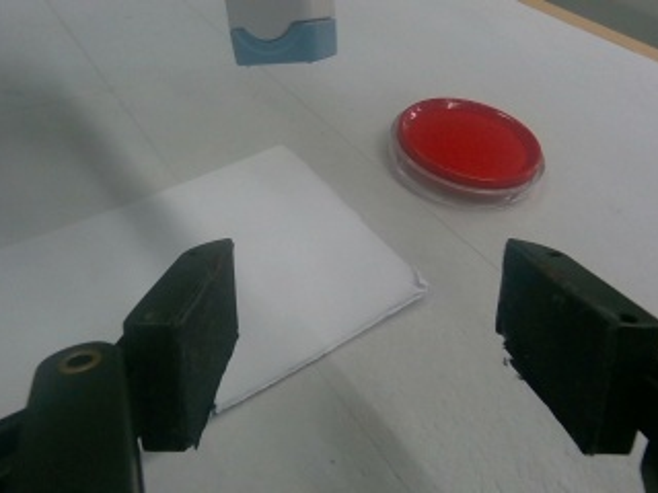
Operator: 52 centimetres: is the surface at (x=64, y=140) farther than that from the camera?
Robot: No
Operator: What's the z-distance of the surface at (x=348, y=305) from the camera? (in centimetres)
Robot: Around 16.7 centimetres
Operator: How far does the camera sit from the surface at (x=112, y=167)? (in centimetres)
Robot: Around 20.9 centimetres
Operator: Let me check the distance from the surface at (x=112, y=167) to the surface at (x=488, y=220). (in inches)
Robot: Around 7.0 inches
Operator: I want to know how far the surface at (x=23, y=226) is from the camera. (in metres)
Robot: Around 0.180 metres
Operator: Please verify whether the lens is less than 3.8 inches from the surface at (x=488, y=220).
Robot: No
